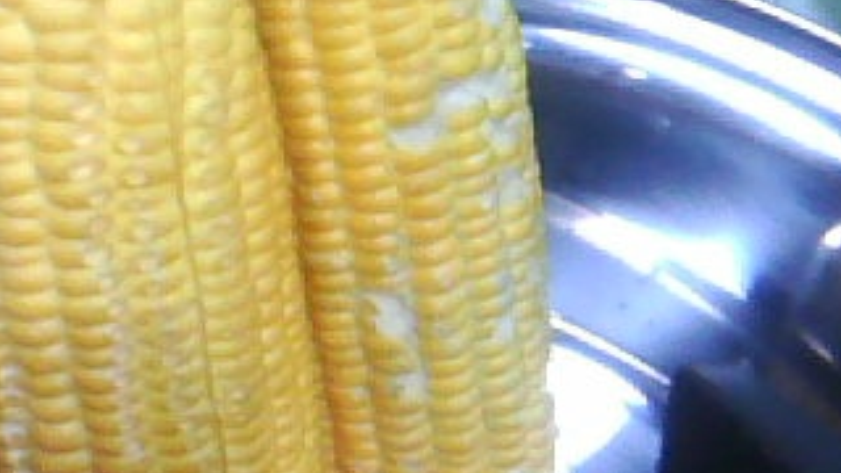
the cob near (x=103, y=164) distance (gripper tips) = 4.7 cm
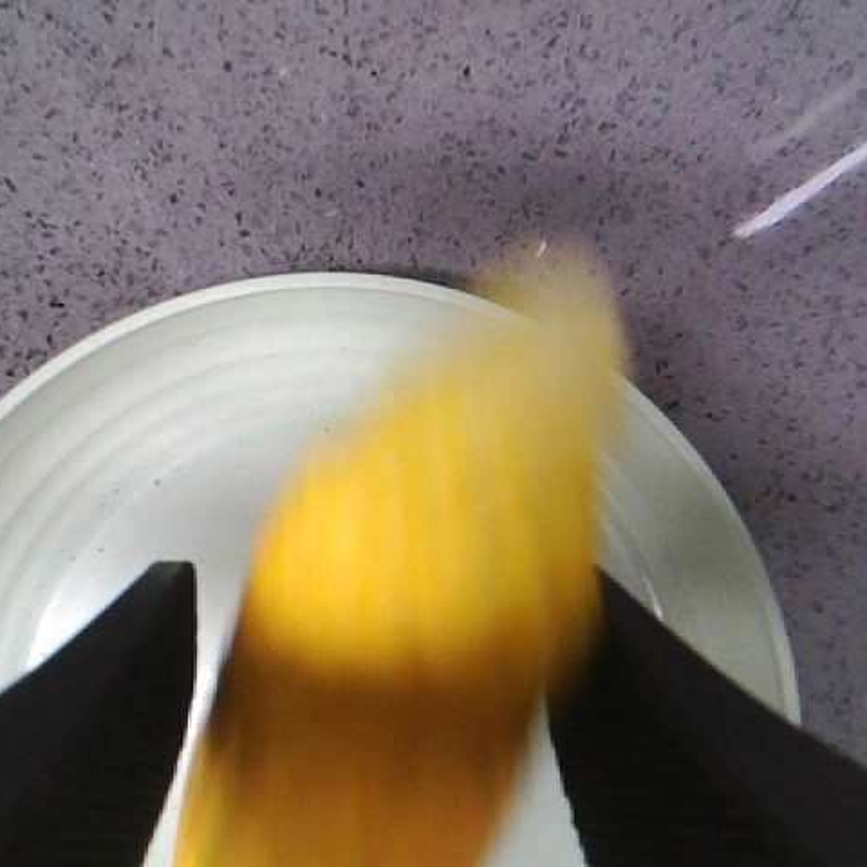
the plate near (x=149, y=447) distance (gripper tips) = 9.9 cm
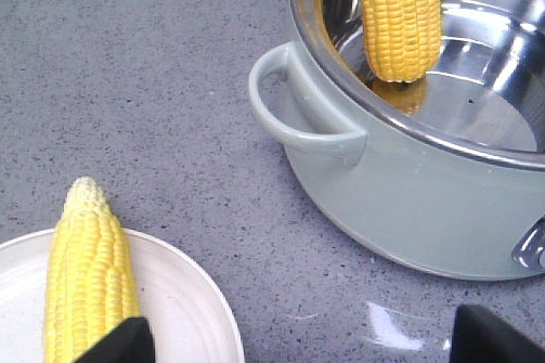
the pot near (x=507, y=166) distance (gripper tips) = 15.5 cm
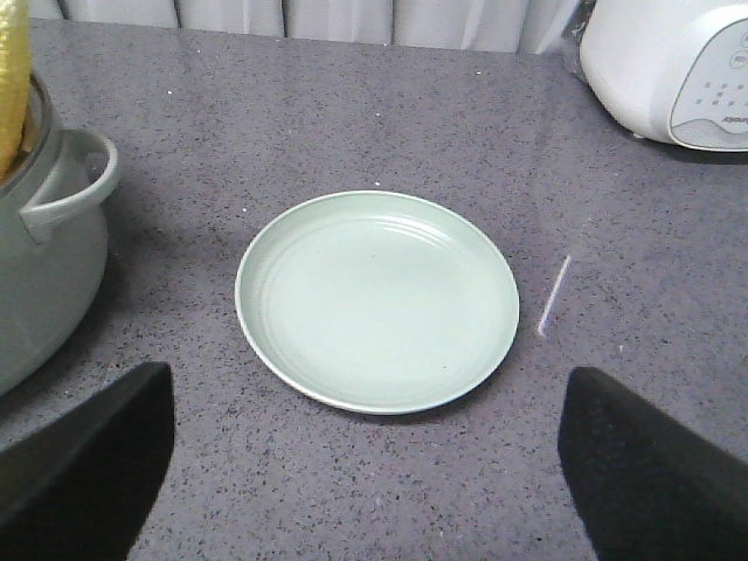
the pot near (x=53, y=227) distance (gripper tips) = 27.1 cm
